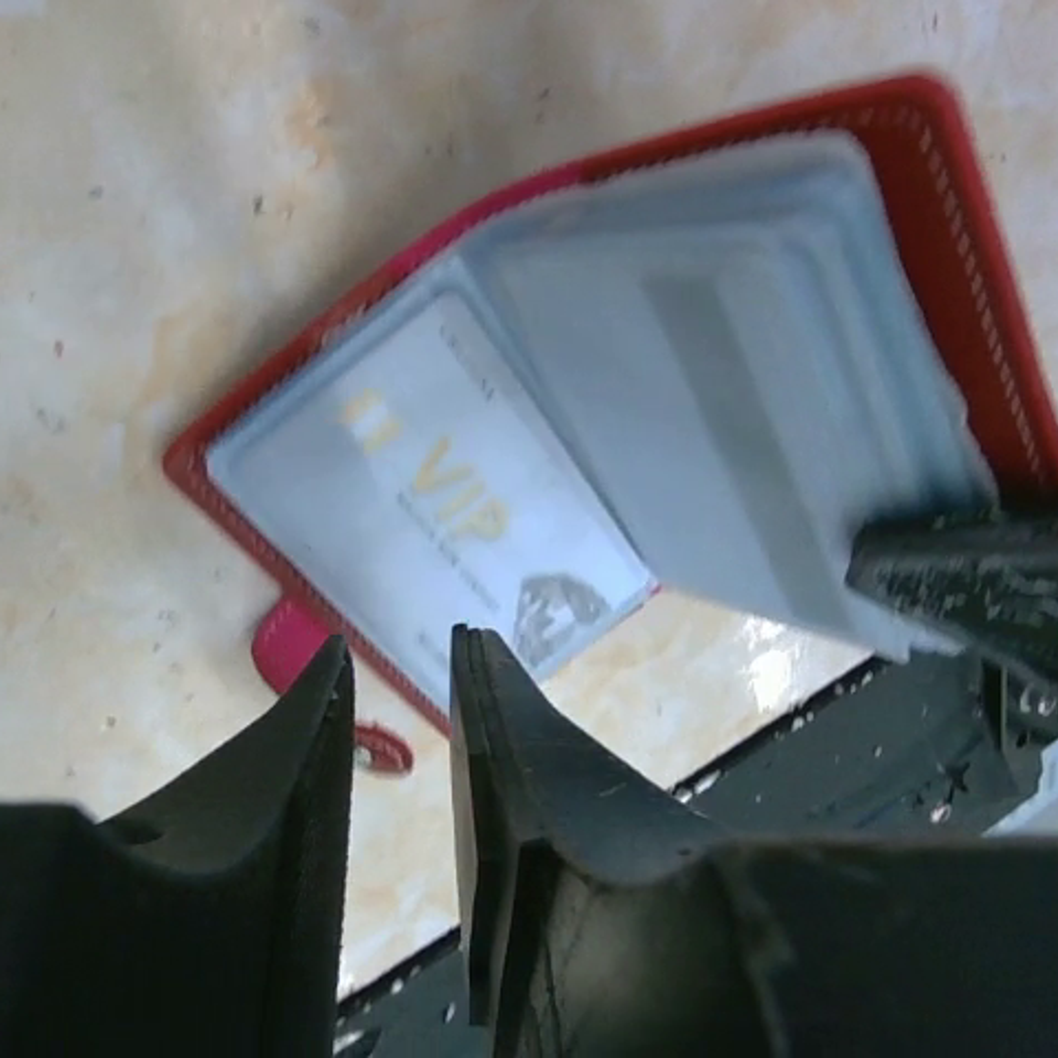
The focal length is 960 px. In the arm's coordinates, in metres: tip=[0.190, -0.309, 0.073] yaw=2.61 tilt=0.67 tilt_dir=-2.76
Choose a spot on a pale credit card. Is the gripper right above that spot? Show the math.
Pale credit card: pixel (395, 468)
Spot straight below the gripper: (298, 540)
Offset right in the image ≈ 0.020 m
Offset up in the image ≈ 0.014 m
Image right, in the arm's axes = (cos(yaw), sin(yaw)) = (cos(2.61), sin(2.61)) = (-0.862, 0.507)
Image up, in the arm's axes = (-sin(yaw), cos(yaw)) = (-0.507, -0.862)
Move = offset right * image right + offset up * image up = 0.020 * (-0.862, 0.507) + 0.014 * (-0.507, -0.862) = (-0.024, -0.002) m
Target = tip + move = (0.190, -0.309) + (-0.024, -0.002) = (0.166, -0.311) m
Distance to move = sqrt((-0.024)^2 + (-0.002)^2) = 0.024 m
Lined up (within 0.02 m)? 0.024 >= 0.02, so no
